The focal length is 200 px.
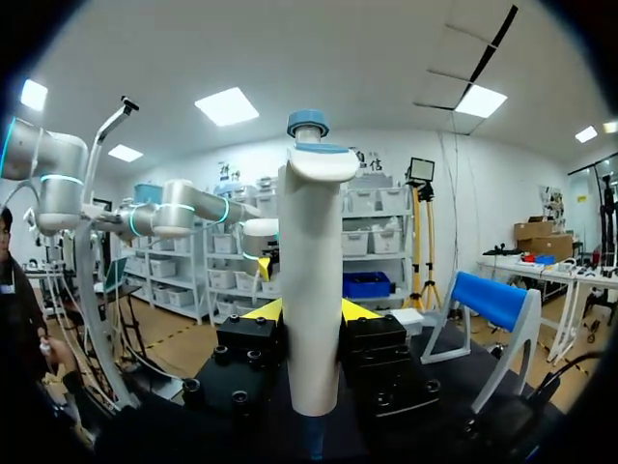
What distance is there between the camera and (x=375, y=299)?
182.8 centimetres

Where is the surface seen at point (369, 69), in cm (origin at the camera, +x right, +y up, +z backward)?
(52.5, 146.2, -143.6)

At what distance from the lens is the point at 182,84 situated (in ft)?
4.473

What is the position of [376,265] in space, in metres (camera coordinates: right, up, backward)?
(0.787, -0.492, -2.431)

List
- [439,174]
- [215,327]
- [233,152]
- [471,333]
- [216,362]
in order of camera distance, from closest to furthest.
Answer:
[216,362] → [471,333] → [215,327] → [439,174] → [233,152]

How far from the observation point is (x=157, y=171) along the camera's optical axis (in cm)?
315.7

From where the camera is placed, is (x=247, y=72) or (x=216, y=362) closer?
(x=216, y=362)

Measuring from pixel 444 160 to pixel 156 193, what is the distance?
4630mm

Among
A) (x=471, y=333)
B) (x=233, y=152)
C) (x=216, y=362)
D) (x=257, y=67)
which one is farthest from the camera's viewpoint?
(x=233, y=152)

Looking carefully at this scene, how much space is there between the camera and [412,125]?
2.358 meters

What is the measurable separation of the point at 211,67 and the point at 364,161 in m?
2.127

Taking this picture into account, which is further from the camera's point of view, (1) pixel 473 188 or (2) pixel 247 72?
(1) pixel 473 188

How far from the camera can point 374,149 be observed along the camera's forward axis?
252.4cm

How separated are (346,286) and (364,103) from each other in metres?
2.023

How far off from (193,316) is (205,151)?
8.562 ft

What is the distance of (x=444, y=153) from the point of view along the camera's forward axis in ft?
7.742

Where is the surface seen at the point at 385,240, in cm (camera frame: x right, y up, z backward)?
(69.3, -13.7, -185.9)

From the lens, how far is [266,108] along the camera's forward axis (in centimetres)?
209.8

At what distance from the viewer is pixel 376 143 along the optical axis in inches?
99.47

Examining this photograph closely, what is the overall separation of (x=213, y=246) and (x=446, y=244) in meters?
3.119

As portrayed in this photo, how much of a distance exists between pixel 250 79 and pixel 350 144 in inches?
60.89

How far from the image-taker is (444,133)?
2.371 meters

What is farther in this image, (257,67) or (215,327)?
(215,327)
